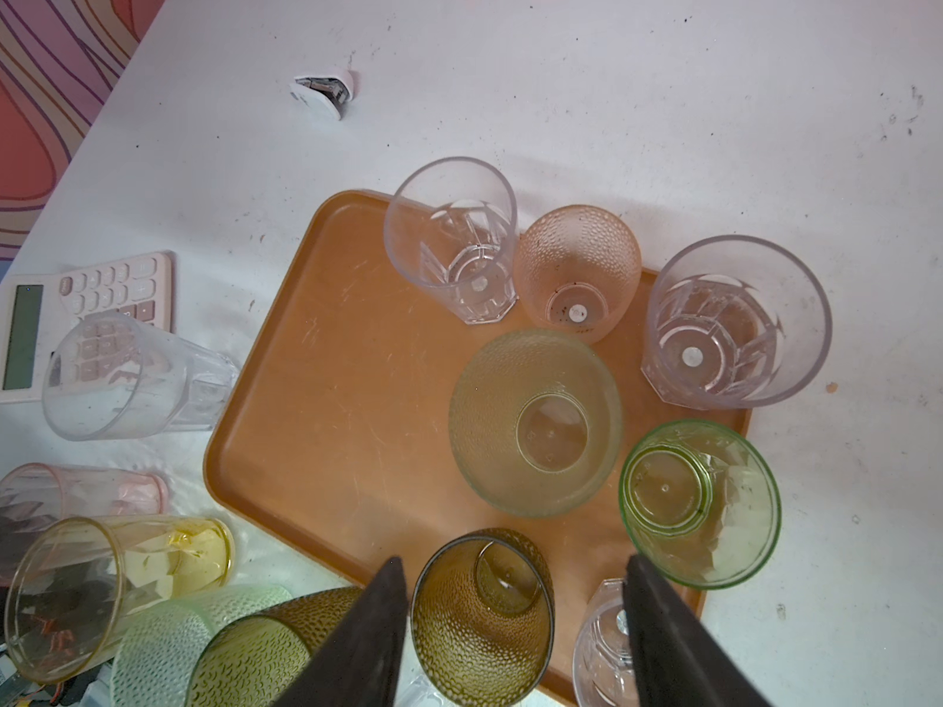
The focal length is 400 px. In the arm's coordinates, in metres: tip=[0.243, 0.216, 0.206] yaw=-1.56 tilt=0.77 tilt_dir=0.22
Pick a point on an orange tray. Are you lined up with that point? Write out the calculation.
Orange tray: pixel (329, 458)
Where the gripper would land if it went straight down: (558, 508)
Error right in the picture ≈ -0.178 m
Error up in the picture ≈ 0.033 m
Picture right, in the arm's axes = (cos(yaw), sin(yaw)) = (cos(-1.56), sin(-1.56)) = (0.011, -1.000)
Picture up, in the arm's axes = (-sin(yaw), cos(yaw)) = (1.000, 0.011)
Move = error right × picture right + error up × picture up = -0.178 × (0.011, -1.000) + 0.033 × (1.000, 0.011) = (0.031, 0.178) m
New position = tip + move = (0.243, 0.216) + (0.031, 0.178) = (0.274, 0.394) m
Length of the move = √(0.031² + 0.178²) = 0.181 m
Lined up (within 0.02 m)? 0.181 ≥ 0.02, so no
